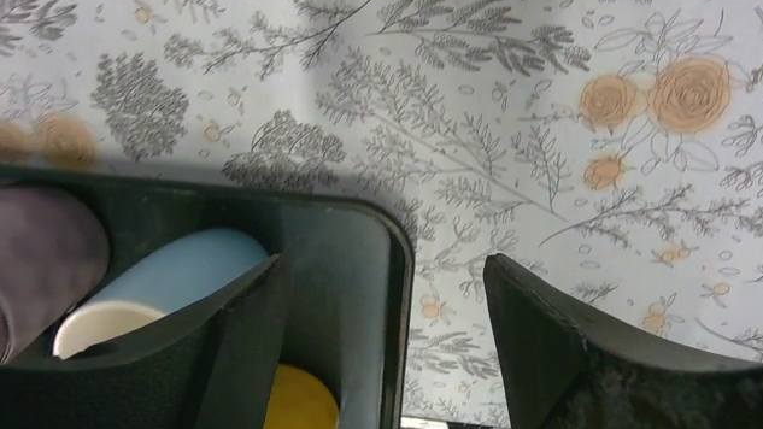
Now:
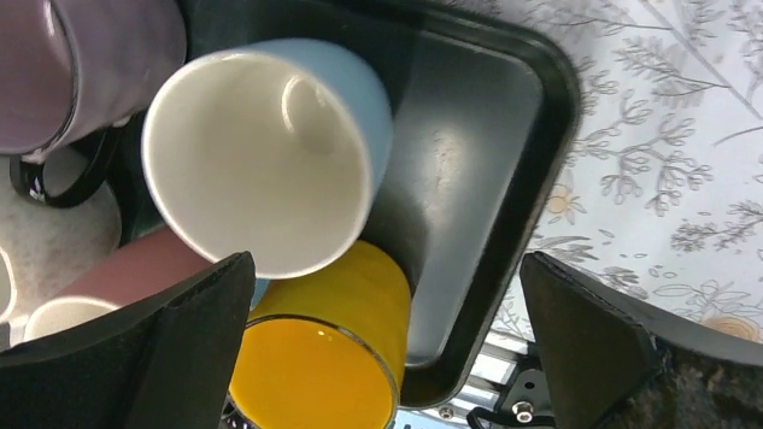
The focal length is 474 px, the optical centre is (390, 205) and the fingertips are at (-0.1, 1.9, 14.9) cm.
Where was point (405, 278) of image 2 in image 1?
[326, 387]
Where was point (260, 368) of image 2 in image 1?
out of view
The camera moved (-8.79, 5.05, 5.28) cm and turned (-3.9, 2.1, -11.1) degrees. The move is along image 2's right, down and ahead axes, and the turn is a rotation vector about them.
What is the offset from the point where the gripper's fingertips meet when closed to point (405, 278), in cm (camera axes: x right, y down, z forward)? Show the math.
Match in image 1: (326, 387)
Lens distortion: small
Without the rotation = (326, 387) rotated by (3.9, -2.1, 11.1) degrees = (280, 335)
Disparity in x = 280 − 405 = -125 px
Pixels from centre = 280 − 390 = -110 px
Depth = (focal length × move right − pixels from centre × move ahead) ÷ disparity = (474 × (-8.79) − (-110) × 5.28) ÷ (-125) = (-4166.46 − (-580.8)) ÷ (-125) = -3585.66 ÷ (-125) = 28.7 cm
Right of the camera = (x − centre x) × depth ÷ focal length = (405 − 390) × 28.7 ÷ 474 = 0.9 cm
Down from the camera = (y − centre y) × depth ÷ focal length = (278 − 205) × 28.7 ÷ 474 = 4.4 cm
Offset = (right, down, depth) − fingertips = (0.9, 4.4, 28.7) − (-0.1, 1.9, 14.9) = (1.0, 2.5, 13.8) cm
Would the fingertips close on that exact spot? no
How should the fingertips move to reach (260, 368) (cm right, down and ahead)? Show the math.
Match in image 1: out of view, so can't triangulate
Estimated depth ≈ 24.1 cm
Right of the camera = (x − centre x) × depth ÷ focal length = (260 − 390) × 24.1 ÷ 474 = -6.6 cm
Down from the camera = (y − centre y) × depth ÷ focal length = (368 − 205) × 24.1 ÷ 474 = 8.3 cm
Offset = (right, down, depth) − fingertips = (-6.6, 8.3, 24.1) − (-0.1, 1.9, 14.9) = (-6.5, 6.4, 9.2) cm
Would the fingertips close on that exact spot? no
